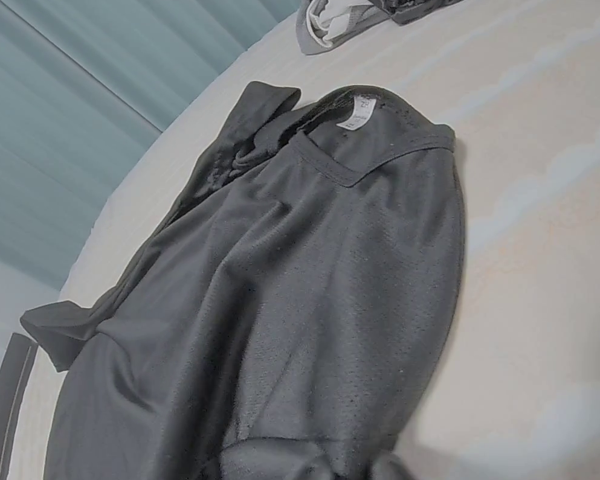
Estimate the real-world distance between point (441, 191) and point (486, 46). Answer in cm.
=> approx. 14.3 cm
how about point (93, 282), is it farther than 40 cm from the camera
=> yes
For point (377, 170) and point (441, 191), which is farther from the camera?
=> point (377, 170)
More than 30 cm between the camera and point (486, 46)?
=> no
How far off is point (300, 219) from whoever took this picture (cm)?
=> approx. 16.8 cm
